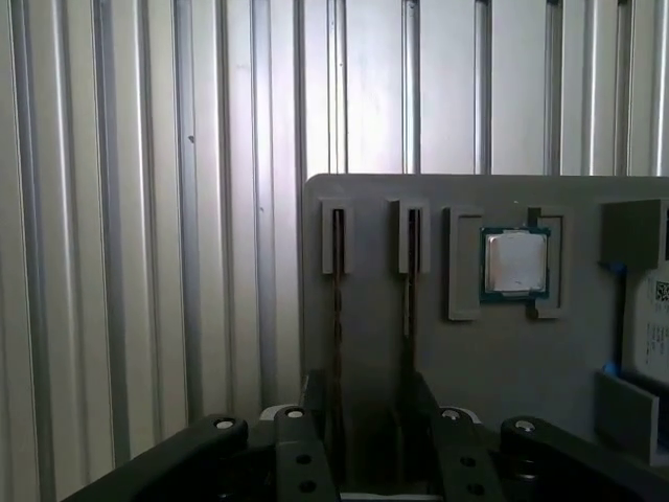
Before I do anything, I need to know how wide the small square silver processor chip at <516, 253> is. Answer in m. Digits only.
0.033
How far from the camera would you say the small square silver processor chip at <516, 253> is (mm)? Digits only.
206
